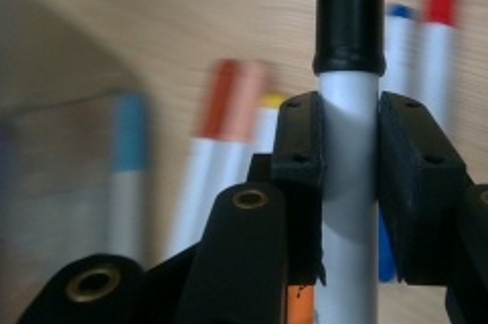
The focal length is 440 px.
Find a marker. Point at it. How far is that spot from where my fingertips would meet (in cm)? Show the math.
Where the fingertips would meet: at (339, 136), depth: about 11.2 cm
Marker: at (436, 82), depth: about 21.1 cm
Ahead = object depth - fingertip depth = 21.1 - 11.2 = 9.9 cm
Right of the fingertips: about 5.4 cm
Down from the fingertips: about -2.0 cm
Distance = sqrt(ahead^2 + right^2 + down^2) = sqrt(9.9^2 + 5.4^2 + (-2.0)^2) = 11.5 cm
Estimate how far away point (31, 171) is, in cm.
28.2
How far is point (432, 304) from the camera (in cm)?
19.8
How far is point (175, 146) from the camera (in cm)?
25.9
